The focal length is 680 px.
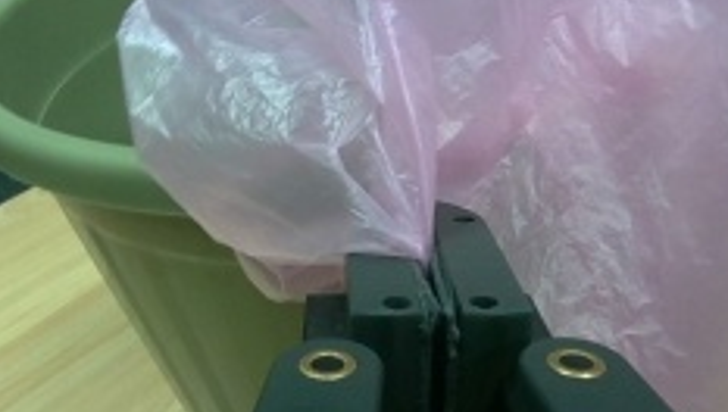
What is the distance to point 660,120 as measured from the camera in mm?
129

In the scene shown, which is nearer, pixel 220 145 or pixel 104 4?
pixel 220 145

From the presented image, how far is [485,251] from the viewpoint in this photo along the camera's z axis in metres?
0.10

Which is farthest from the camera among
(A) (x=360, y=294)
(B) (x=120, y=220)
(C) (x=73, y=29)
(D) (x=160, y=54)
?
(C) (x=73, y=29)

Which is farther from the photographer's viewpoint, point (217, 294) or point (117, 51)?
point (117, 51)

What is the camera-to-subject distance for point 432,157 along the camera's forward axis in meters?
0.11

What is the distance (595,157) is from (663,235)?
0.02 metres

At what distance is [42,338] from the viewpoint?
0.37 m

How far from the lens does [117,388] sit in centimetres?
33.5

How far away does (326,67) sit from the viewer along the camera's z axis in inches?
4.57

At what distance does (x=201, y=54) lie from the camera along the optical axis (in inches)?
4.61

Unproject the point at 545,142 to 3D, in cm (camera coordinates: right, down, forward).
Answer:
(3.4, -1.2, 13.0)

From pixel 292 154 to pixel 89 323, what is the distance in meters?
0.32

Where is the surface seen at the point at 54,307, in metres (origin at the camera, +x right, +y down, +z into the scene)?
(-0.181, 0.060, 0.390)

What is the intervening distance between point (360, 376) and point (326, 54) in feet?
0.21

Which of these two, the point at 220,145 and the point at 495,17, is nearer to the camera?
the point at 220,145

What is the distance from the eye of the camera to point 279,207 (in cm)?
10.0

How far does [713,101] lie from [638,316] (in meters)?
0.04

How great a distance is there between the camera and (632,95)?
13.1 centimetres

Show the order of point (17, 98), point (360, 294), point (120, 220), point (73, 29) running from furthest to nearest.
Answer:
point (73, 29), point (17, 98), point (120, 220), point (360, 294)

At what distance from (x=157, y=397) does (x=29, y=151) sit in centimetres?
22.3

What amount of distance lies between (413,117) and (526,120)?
31 mm

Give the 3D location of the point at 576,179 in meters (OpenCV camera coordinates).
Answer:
(0.040, -0.005, 0.129)
